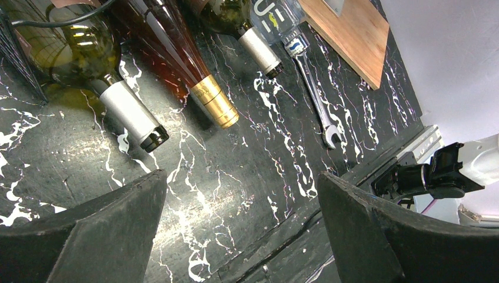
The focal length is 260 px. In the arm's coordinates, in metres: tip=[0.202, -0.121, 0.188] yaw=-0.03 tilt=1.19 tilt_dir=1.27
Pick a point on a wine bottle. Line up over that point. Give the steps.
Wine bottle: pixel (73, 51)
Spot straight below the gripper: (158, 188)
Gap right in the image ≈ -0.097 m
Gap up in the image ≈ 0.107 m
Image right, in the arm's axes = (cos(yaw), sin(yaw)) = (cos(-0.03), sin(-0.03)) = (1.000, -0.030)
Image up, in the arm's axes = (-sin(yaw), cos(yaw)) = (0.030, 1.000)
Move = gap right · image right + gap up · image up = -0.097 · (1.000, -0.030) + 0.107 · (0.030, 1.000) = (-0.094, 0.110) m
New position = tip + move = (0.202, -0.121) + (-0.094, 0.110) = (0.108, -0.011) m
Distance to move = √((-0.094)² + 0.110²) = 0.145 m
Lined up already (within 0.02 m)? 0.145 ≥ 0.02, so no
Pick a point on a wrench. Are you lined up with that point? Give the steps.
Wrench: pixel (295, 41)
Spot straight below the gripper: (158, 188)
Gap right in the image ≈ 0.165 m
Gap up in the image ≈ 0.216 m
Image right, in the arm's axes = (cos(yaw), sin(yaw)) = (cos(-0.03), sin(-0.03)) = (1.000, -0.030)
Image up, in the arm's axes = (-sin(yaw), cos(yaw)) = (0.030, 1.000)
Move = gap right · image right + gap up · image up = 0.165 · (1.000, -0.030) + 0.216 · (0.030, 1.000) = (0.171, 0.211) m
New position = tip + move = (0.202, -0.121) + (0.171, 0.211) = (0.373, 0.090) m
Distance to move = √(0.171² + 0.211²) = 0.272 m
Lined up (within 0.02 m)? 0.272 ≥ 0.02, so no
